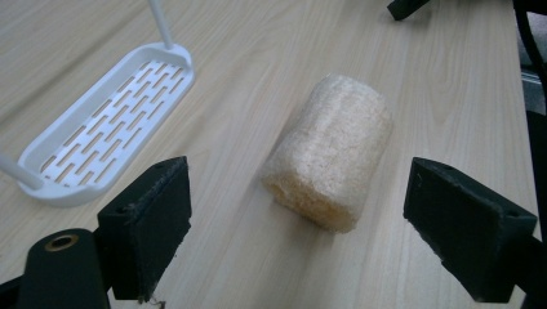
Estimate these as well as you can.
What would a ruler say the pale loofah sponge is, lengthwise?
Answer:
8.7 cm
